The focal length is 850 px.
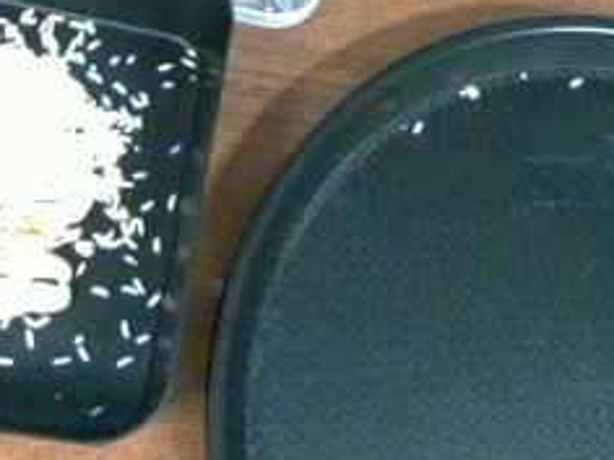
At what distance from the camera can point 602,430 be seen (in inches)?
13.51

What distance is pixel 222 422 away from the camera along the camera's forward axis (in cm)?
30.5

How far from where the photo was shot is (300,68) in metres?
0.378

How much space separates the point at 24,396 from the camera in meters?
0.308

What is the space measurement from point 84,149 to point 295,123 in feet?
0.290

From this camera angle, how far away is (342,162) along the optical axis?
357mm

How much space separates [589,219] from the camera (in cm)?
37.4

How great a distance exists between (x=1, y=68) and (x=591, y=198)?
25.7 centimetres

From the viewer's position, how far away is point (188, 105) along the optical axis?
0.359 meters

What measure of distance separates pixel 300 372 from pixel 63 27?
0.173 meters

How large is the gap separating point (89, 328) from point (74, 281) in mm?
19

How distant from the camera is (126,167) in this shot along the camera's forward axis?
0.344 m

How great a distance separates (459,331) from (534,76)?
0.128m

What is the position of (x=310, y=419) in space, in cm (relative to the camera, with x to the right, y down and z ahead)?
(0.2, 7.4, 32.3)

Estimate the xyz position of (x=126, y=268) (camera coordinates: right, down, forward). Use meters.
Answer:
(-0.070, 0.016, 0.331)

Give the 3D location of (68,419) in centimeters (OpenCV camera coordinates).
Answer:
(-8.7, 7.0, 30.8)

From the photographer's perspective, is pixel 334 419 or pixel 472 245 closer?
pixel 334 419

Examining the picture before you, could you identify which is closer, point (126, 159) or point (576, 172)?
point (126, 159)

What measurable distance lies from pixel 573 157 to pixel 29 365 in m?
0.248

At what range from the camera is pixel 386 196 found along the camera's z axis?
35.9 cm

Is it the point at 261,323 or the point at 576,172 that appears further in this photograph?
the point at 576,172
